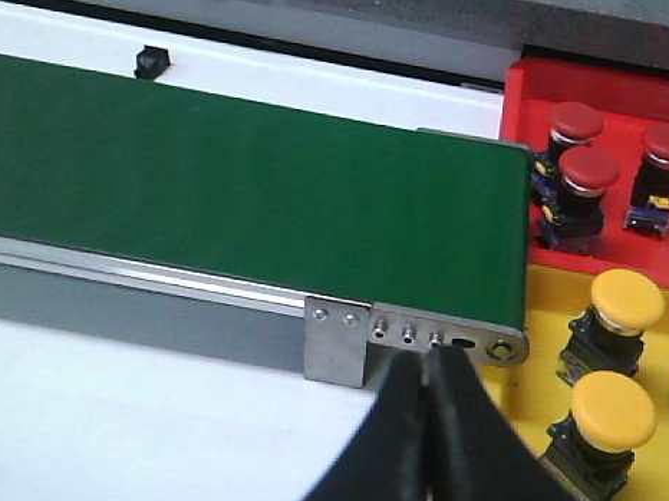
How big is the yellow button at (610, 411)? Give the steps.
True size ≈ 3.7 cm
Endpoints: (572, 411), (655, 411)
Size in pixels = 655 - 572 = 83 px
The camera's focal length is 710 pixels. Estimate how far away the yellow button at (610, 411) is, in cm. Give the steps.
Depth = focal length · true size / size in pixels = 710 · 3.7 / 83 = 31.7 cm
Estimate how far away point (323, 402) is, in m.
0.385
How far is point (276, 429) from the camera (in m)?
0.370
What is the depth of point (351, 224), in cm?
38.9
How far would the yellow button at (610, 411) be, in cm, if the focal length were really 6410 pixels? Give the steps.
Depth = focal length · true size / size in pixels = 6410 · 3.7 / 83 = 285.7 cm
